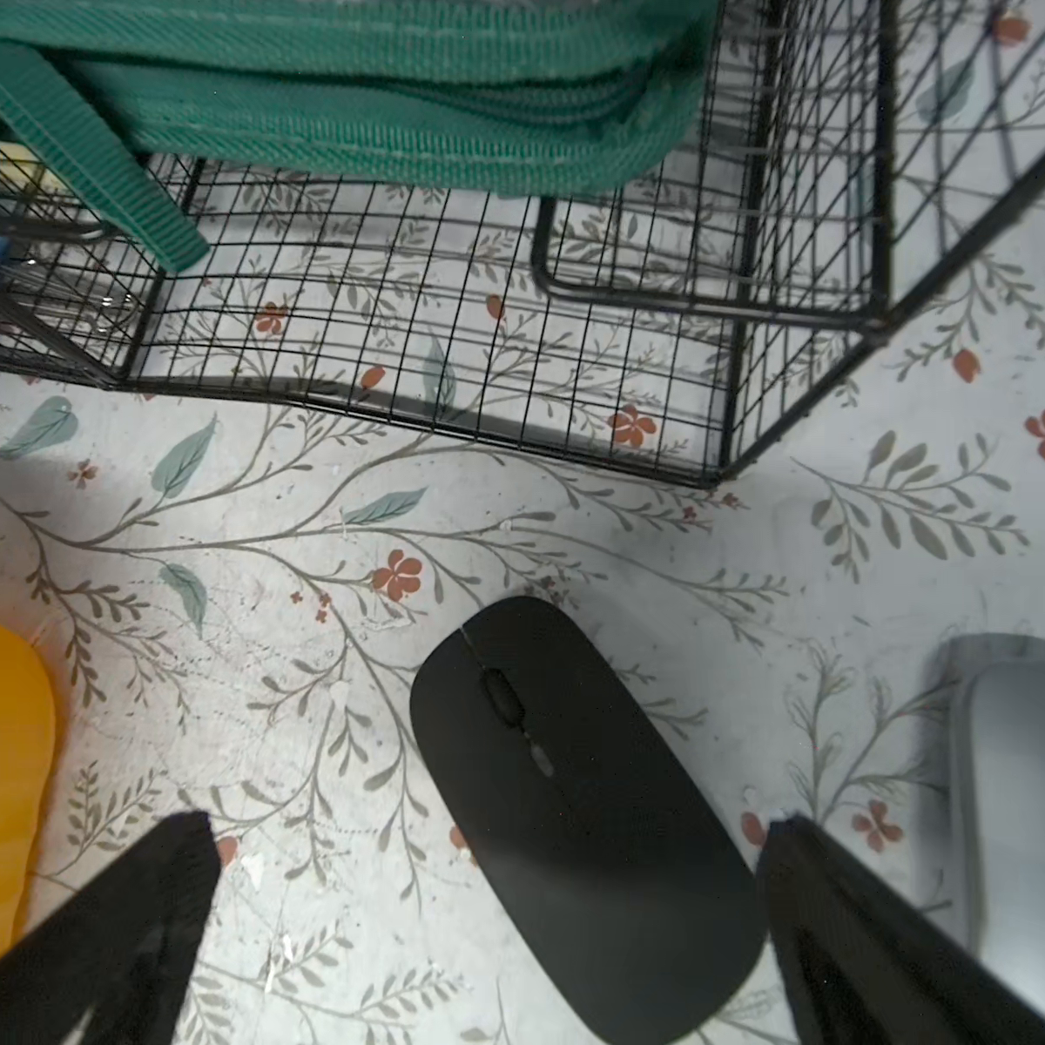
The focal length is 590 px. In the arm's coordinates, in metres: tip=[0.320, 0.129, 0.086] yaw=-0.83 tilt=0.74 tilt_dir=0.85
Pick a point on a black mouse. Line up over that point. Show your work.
Black mouse: at (596, 836)
Spot straight below the gripper: (521, 784)
Error right in the picture: about 0.020 m
Error up in the picture: about -0.011 m
Picture right, in the arm's axes = (cos(yaw), sin(yaw)) = (cos(-0.83), sin(-0.83)) = (0.675, -0.738)
Picture up, in the arm's axes = (-sin(yaw), cos(yaw)) = (0.738, 0.675)
Move = error right * picture right + error up * picture up = 0.020 * (0.675, -0.738) + (-0.011) * (0.738, 0.675) = (0.005, -0.022) m
Goal = tip + move = (0.320, 0.129) + (0.005, -0.022) = (0.325, 0.107) m
Length of the move = sqrt(0.005^2 + (-0.022)^2) = 0.023 m
Lined up before the move (within 0.02 m)? 0.023 >= 0.02, so no
